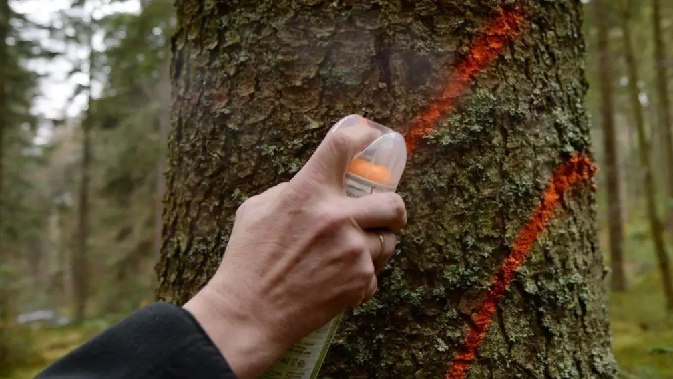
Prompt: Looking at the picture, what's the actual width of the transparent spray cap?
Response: Maybe 0.052 meters.

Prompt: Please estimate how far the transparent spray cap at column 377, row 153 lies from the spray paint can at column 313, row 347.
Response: Roughly 0.123 meters in a straight line.

